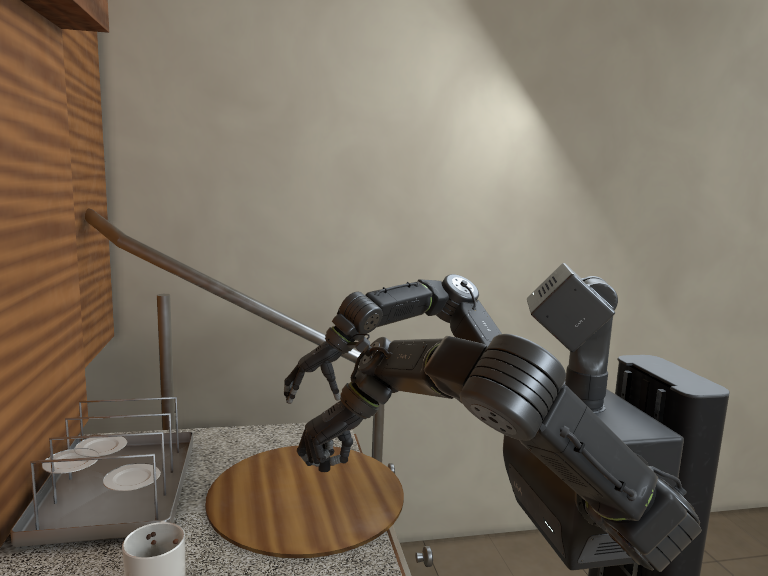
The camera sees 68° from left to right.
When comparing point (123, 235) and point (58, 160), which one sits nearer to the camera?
point (58, 160)

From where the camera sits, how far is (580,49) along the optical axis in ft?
7.168

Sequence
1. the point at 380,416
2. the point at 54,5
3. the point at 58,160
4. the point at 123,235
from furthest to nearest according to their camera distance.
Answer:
the point at 380,416 → the point at 123,235 → the point at 58,160 → the point at 54,5

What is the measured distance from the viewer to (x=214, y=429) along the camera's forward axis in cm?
145.3

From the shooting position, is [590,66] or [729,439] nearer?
[590,66]

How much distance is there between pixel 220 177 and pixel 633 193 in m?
1.644

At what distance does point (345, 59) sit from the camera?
6.622 ft

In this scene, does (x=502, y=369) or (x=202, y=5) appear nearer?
(x=502, y=369)

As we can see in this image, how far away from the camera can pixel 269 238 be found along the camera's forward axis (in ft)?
6.851

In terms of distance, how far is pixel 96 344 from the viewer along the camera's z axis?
5.988ft

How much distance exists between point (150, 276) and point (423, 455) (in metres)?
1.298

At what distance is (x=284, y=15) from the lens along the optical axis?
1.950m

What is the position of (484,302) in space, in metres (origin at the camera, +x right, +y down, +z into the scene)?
(0.408, 0.059, 2.313)

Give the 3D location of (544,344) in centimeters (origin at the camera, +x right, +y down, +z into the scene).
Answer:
(67.8, 23.9, 240.7)

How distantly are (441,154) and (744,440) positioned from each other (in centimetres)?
203.5

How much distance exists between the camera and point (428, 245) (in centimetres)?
221.7

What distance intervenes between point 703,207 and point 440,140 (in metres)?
1.206

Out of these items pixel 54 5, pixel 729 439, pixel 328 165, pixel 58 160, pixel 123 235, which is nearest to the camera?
pixel 54 5

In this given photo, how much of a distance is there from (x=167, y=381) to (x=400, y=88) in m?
1.286

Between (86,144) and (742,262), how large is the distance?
8.658 feet

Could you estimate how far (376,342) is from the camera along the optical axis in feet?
2.956

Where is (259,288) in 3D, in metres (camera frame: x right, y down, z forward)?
(-0.463, 0.002, 2.117)

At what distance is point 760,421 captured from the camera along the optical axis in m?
2.727
